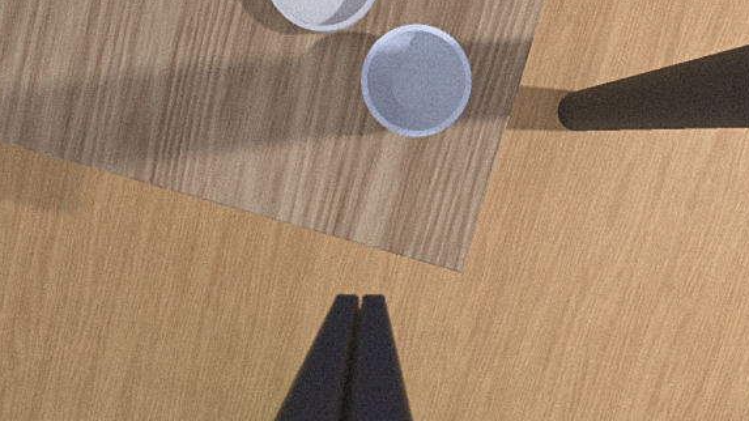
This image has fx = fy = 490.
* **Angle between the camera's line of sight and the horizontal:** 80°
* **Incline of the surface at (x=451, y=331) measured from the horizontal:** 0°
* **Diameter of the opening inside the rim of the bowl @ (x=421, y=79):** 0.077 metres
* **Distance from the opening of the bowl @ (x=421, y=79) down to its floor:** 0.037 metres
